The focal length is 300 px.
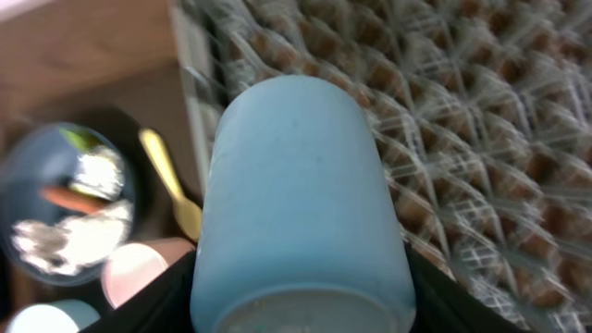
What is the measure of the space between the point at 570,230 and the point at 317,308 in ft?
1.173

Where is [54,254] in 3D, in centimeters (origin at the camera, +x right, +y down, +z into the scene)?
(-30.3, 11.4, 37.7)

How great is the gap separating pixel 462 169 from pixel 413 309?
0.938 feet

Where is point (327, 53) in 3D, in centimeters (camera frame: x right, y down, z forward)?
(4.1, -13.3, 35.6)

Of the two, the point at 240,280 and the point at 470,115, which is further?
the point at 470,115

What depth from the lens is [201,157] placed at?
287mm

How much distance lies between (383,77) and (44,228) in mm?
468

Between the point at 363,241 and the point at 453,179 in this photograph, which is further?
the point at 453,179

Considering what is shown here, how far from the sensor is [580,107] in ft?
0.969

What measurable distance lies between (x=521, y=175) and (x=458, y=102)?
0.098 m

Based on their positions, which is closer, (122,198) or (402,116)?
(402,116)

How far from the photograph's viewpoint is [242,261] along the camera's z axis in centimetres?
6.7

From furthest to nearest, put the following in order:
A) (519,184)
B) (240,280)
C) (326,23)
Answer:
1. (326,23)
2. (519,184)
3. (240,280)

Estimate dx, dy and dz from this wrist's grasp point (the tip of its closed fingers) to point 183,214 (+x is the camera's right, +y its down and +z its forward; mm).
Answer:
(-140, 28, 289)

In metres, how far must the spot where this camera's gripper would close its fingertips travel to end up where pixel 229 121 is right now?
0.056

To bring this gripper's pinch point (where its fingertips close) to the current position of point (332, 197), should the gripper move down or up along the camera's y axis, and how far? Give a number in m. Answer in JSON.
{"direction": "up", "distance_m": 0.027}

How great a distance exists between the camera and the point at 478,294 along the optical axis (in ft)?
1.006

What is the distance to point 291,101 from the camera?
102 mm

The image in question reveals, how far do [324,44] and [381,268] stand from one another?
33.3 cm

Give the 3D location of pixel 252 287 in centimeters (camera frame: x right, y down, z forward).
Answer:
(-0.9, 2.6, 6.5)

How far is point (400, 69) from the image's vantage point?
335mm

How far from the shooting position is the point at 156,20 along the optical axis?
1.373ft

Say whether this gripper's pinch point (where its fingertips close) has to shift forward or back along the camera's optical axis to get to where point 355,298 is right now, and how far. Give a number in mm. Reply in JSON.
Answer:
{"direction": "back", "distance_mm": 28}

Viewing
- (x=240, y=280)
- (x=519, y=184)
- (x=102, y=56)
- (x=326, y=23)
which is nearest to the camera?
(x=240, y=280)

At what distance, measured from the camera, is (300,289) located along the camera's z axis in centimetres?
6.4

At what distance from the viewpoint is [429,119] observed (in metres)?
0.327

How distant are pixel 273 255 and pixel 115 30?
494 millimetres
